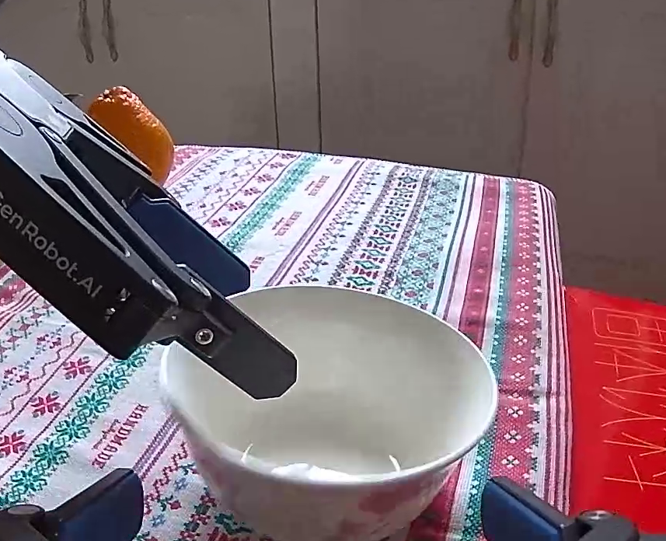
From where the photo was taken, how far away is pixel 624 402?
0.861 feet

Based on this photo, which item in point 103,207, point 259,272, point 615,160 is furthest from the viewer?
point 615,160

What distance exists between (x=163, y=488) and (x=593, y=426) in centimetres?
19.7

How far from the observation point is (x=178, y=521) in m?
0.197

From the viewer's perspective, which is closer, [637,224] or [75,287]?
[75,287]

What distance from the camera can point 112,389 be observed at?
0.859ft

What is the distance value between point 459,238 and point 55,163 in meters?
0.297

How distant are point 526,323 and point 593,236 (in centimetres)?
87.2

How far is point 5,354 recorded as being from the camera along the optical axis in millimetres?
285

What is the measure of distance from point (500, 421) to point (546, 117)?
874 mm

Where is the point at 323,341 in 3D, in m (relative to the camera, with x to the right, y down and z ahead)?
(-0.003, 0.025, 0.202)

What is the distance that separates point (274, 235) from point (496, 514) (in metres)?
0.301

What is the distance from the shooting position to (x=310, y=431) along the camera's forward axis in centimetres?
19.7

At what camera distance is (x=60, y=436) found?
0.769 feet

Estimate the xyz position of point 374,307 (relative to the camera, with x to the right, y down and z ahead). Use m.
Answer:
(0.014, 0.013, 0.199)

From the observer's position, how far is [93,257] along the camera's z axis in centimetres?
12.1

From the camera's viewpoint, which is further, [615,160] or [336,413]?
[615,160]

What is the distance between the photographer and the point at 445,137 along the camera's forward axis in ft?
3.437

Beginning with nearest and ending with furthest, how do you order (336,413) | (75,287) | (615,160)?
(75,287)
(336,413)
(615,160)

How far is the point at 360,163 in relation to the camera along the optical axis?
51.1 centimetres

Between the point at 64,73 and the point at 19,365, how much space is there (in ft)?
3.526

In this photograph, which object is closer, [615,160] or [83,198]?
[83,198]

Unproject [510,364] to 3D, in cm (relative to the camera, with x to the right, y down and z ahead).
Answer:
(8.8, 4.5, 27.5)
